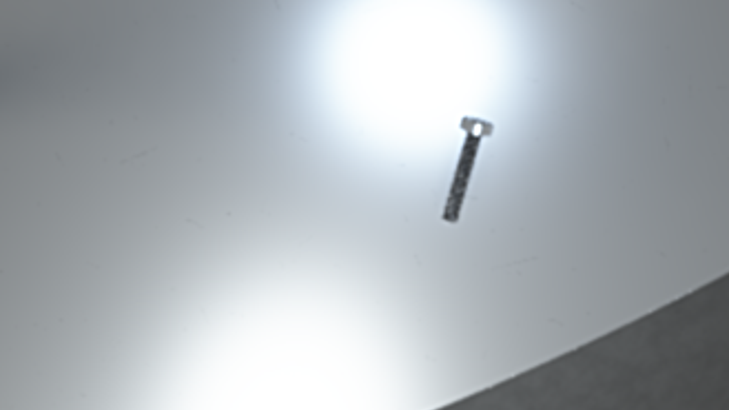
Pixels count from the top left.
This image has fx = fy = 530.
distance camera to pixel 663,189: 14.3 inches
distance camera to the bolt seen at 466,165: 13.9 inches
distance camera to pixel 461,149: 14.0 inches
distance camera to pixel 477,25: 13.2 inches
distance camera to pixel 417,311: 16.2 inches
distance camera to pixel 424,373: 17.0 inches
